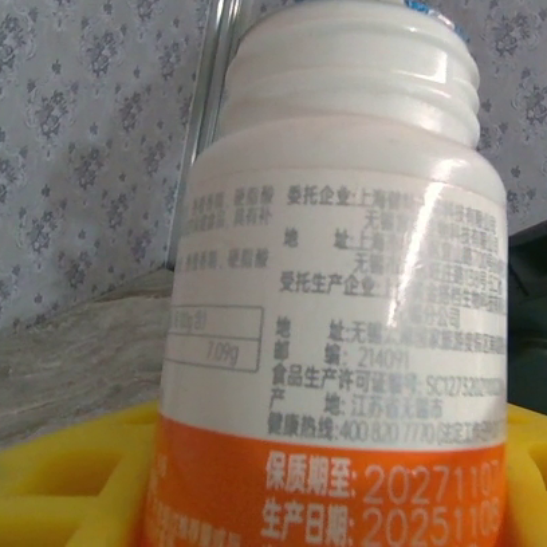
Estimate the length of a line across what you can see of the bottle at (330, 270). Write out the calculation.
Actual span ≈ 4.1 cm
Edges: (176, 270), (506, 270)
Span in the image = 506 - 176 = 330 px
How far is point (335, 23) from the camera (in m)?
0.062
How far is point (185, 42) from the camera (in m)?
0.684
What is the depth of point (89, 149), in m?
0.595
